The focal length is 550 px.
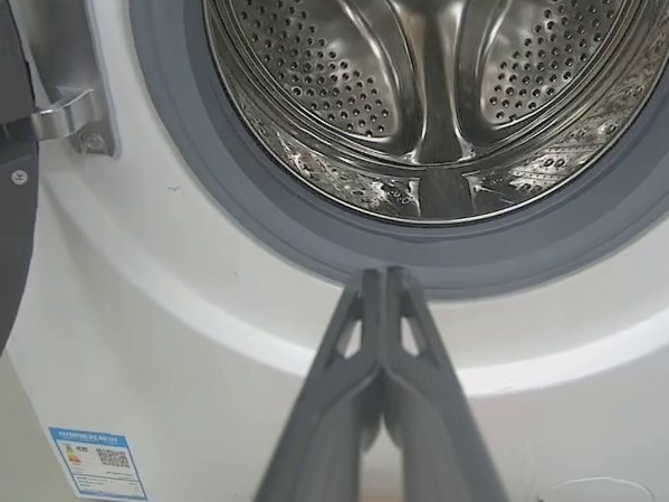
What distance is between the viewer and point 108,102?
13.08 inches

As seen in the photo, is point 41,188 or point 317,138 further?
point 317,138

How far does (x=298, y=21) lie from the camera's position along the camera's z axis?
684 mm

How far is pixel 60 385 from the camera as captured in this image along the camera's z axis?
1.519 feet

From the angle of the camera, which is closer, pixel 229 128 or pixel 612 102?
pixel 229 128

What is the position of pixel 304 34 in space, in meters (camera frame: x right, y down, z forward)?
(-0.037, -0.270, 0.691)

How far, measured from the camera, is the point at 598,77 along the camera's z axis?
65.4cm

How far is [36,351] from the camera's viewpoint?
44.1cm

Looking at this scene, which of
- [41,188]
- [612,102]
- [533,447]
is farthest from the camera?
[612,102]

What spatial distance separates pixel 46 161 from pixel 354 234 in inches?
7.91

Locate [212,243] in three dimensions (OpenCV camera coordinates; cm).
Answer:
(-8.3, -0.5, 38.6)

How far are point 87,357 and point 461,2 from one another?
540 mm

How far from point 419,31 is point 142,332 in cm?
47.3

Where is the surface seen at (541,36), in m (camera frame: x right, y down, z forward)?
(0.253, -0.264, 0.649)

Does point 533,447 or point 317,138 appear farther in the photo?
point 317,138

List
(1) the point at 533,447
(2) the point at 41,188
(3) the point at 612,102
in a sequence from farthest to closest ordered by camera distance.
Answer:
(3) the point at 612,102
(1) the point at 533,447
(2) the point at 41,188

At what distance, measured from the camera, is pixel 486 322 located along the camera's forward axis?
397 mm

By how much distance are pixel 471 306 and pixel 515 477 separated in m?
0.190

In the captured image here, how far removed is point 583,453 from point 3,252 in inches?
17.42

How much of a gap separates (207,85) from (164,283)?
5.61 inches

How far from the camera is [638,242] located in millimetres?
345

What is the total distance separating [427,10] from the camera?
0.642 metres

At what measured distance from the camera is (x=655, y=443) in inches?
16.81
